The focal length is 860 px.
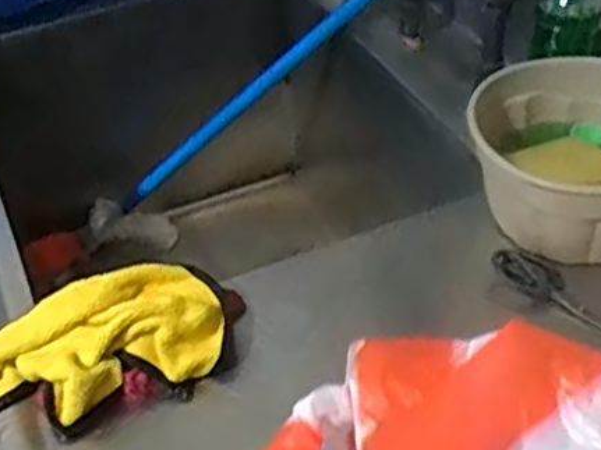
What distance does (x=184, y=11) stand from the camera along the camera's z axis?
1.098 metres

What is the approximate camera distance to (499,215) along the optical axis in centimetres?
73.1

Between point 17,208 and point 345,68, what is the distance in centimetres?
49.3

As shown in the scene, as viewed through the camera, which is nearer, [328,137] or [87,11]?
[87,11]

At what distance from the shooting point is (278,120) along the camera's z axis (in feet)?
4.117

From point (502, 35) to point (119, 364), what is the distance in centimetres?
45.3

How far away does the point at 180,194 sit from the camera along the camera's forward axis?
49.28 inches

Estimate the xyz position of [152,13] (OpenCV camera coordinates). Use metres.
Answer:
(-0.184, -0.264, 1.076)

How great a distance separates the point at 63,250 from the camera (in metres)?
1.215

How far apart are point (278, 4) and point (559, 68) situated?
1.748 feet

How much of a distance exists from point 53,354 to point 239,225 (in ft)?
2.340

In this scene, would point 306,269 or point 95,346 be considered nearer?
point 95,346

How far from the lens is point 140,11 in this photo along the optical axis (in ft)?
3.505

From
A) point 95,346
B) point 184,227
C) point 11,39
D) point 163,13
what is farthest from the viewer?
point 184,227

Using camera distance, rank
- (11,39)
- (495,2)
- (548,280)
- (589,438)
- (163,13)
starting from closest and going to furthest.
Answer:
(589,438)
(548,280)
(495,2)
(11,39)
(163,13)

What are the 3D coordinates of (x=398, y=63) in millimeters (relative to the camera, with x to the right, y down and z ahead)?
(114, -189, 1017)

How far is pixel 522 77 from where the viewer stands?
28.99 inches

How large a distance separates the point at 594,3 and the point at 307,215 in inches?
27.05

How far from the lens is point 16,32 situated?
971 mm

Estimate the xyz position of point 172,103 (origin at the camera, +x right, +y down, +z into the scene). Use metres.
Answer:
(-0.186, -0.176, 1.251)

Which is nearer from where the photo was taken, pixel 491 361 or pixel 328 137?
pixel 491 361

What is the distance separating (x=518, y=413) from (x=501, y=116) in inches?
19.21

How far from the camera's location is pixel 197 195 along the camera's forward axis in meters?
1.268
